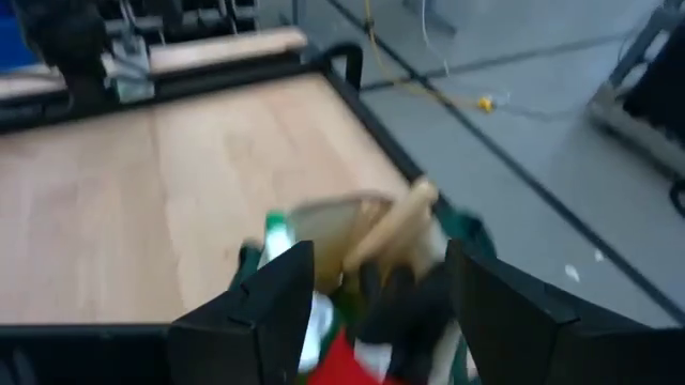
Question: Please tell me whether the spot at pixel <504, 339> or the spot at pixel <668, 154> is farther from the camera.
Answer: The spot at pixel <668, 154>.

Question: What distance is the spot at pixel <567, 95> from the camera at?
Answer: 225.4 centimetres.

Question: Need depth of the spot at pixel <640, 348> from the camera.
Answer: 4.3 centimetres.

Question: The spot at pixel <268, 104> — depth?
Answer: 57.0 centimetres.

Question: Camera-to-spot at pixel <578, 243> range?
Answer: 147.6 centimetres.

Question: Judging from the image, how far is the spot at pixel <268, 104> from the spot at pixel <578, 243>?
Answer: 149.9 centimetres.

